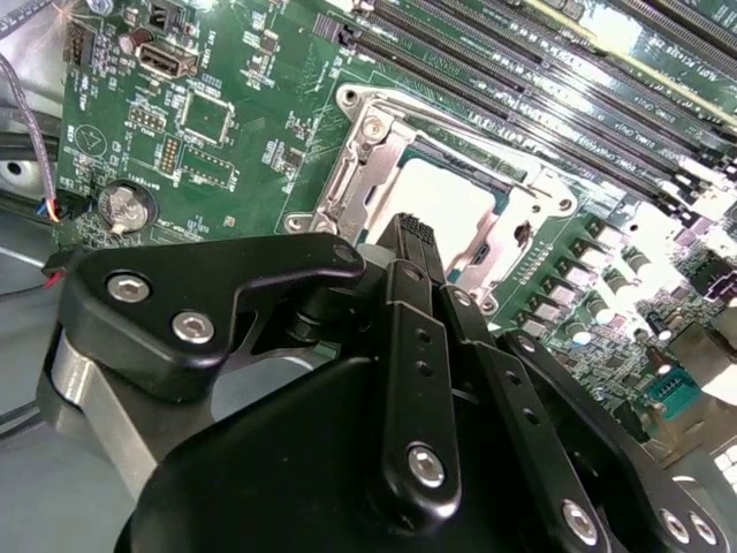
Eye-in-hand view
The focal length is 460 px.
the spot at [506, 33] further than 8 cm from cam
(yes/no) Yes
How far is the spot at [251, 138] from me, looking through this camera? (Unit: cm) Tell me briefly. The estimated depth of the spot at [251, 138] from the camera is 17.3 cm.
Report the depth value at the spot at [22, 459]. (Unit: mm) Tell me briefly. The range from the camera to the spot at [22, 459] is 139 mm.
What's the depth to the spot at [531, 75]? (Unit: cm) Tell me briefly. The depth of the spot at [531, 75] is 15.5 cm.
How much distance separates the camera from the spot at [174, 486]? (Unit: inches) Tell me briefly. Looking through the camera, the spot at [174, 486] is about 2.1 in away.
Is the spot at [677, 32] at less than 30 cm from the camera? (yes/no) Yes
